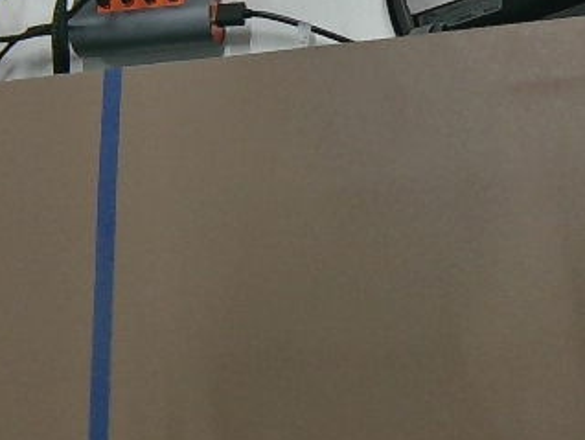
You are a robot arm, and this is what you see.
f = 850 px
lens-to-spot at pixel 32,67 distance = 583 mm.
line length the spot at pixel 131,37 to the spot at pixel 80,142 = 113 mm.
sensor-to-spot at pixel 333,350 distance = 404 mm.
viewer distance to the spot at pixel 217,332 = 420 mm.
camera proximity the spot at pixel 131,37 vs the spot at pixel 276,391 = The spot at pixel 276,391.
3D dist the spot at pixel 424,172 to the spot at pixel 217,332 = 125 mm.
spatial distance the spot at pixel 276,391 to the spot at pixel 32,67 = 301 mm.
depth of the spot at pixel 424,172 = 408 mm.
